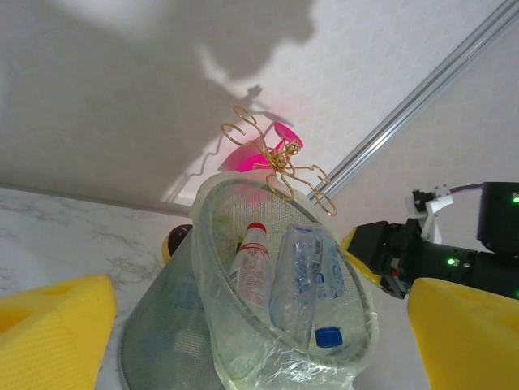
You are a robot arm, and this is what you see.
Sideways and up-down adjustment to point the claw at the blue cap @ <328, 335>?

Right: 3.1 inches, then down: 10.1 inches.

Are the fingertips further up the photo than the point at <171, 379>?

Yes.

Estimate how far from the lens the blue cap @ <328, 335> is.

14.7 inches.

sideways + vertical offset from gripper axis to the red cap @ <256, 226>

Left: 0.4 inches, then down: 8.0 inches.

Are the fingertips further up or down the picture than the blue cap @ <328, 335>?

Up.

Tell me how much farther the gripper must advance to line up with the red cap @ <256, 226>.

12.5 inches.

